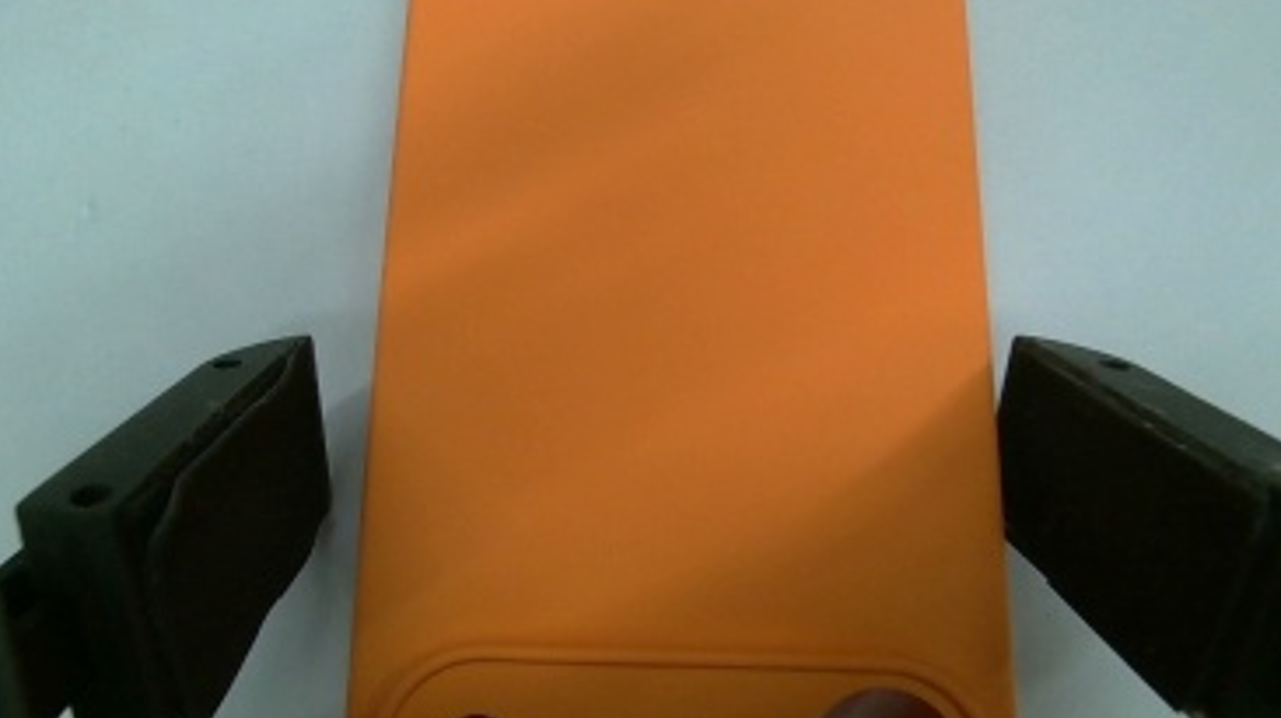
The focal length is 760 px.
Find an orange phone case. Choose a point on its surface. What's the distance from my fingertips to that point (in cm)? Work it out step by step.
Where the fingertips would meet: pixel (676, 385), depth ≈ 11.2 cm
Orange phone case: pixel (680, 341), depth ≈ 8.5 cm
Forward = object depth - fingertip depth = 8.5 - 11.2 = -2.7 cm
Right of the fingertips ≈ -0.2 cm
Down from the fingertips ≈ -0.5 cm
Total distance = sqrt(forward^2 + right^2 + down^2) = sqrt((-2.7)^2 + (-0.2)^2 + (-0.5)^2) = 2.8 cm
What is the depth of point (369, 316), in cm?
10.4
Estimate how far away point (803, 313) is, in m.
0.085
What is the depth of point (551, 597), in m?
0.080
